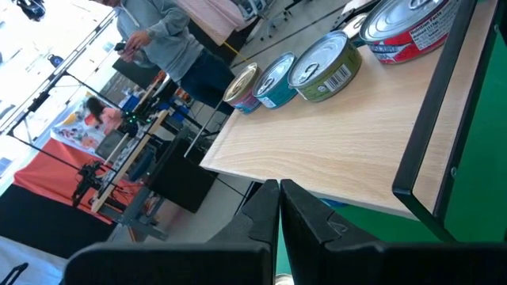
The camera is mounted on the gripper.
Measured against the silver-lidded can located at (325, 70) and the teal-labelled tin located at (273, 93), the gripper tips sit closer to the silver-lidded can.
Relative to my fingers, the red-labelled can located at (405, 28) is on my right.
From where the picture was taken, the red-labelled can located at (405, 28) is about eight inches away.
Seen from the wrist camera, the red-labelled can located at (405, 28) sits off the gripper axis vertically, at three inches up.
